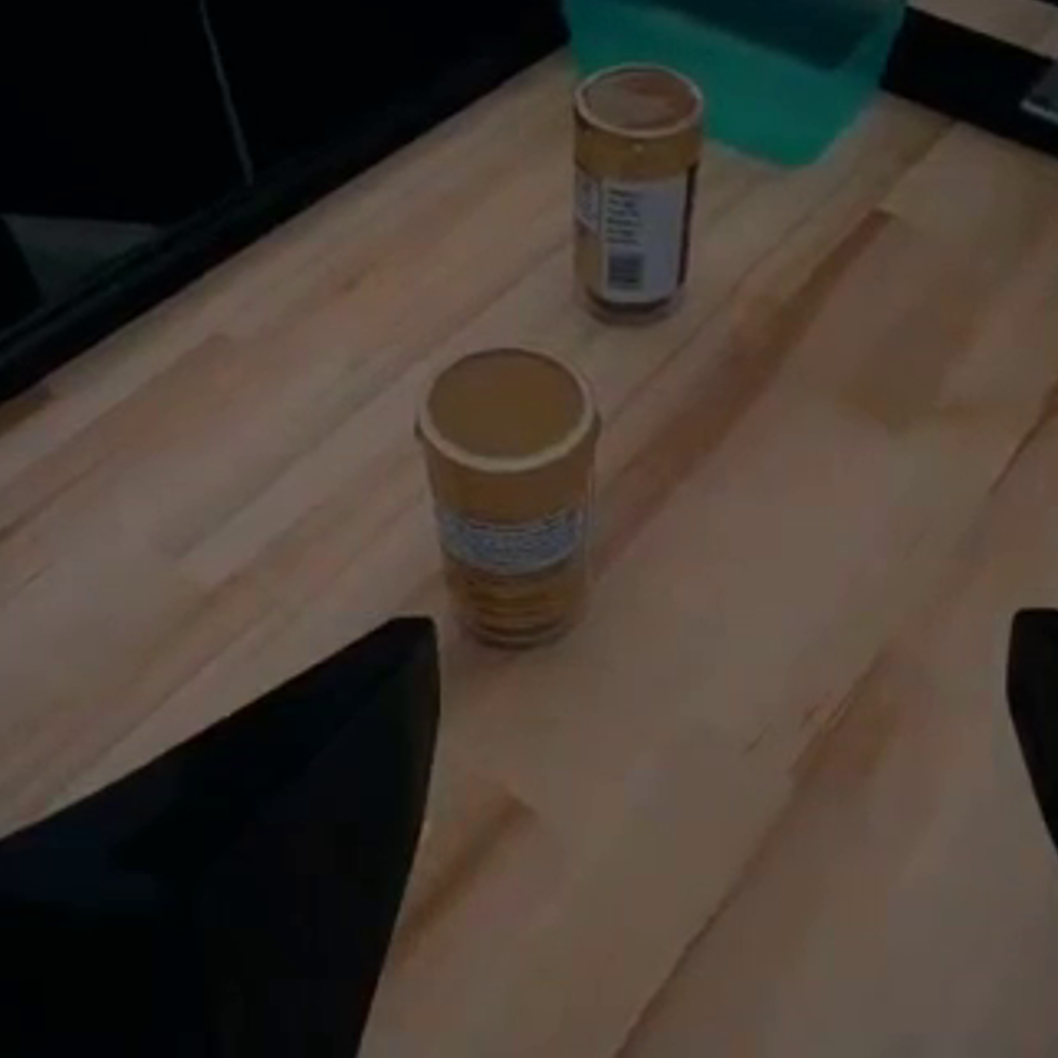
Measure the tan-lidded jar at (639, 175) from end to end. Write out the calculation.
True size ≈ 11.8 cm
Opposite edges: (639, 67), (639, 320)
Size in pixels = 320 - 67 = 253 px
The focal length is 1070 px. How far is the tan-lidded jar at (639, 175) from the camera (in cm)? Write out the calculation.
Depth = focal length · true size / size in pixels = 1070 · 11.8 / 253 = 49.9 cm
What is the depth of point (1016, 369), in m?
0.533
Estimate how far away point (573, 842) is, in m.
0.373
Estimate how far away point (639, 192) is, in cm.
47.6
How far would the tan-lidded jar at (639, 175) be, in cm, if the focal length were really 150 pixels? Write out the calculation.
Depth = focal length · true size / size in pixels = 150 · 11.8 / 253 = 7.0 cm
